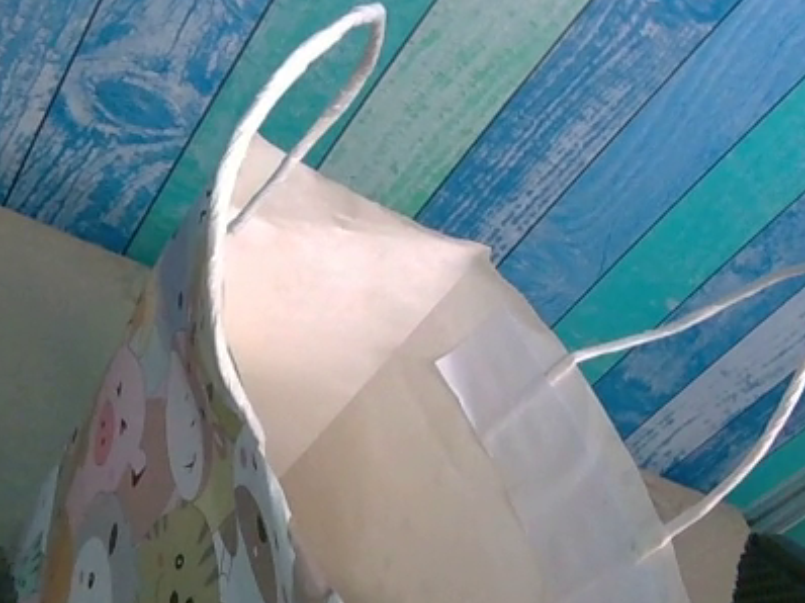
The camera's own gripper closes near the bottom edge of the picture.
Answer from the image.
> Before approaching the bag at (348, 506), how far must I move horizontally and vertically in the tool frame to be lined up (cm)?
1.1 left and 18.1 down
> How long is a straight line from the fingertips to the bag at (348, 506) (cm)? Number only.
28.5
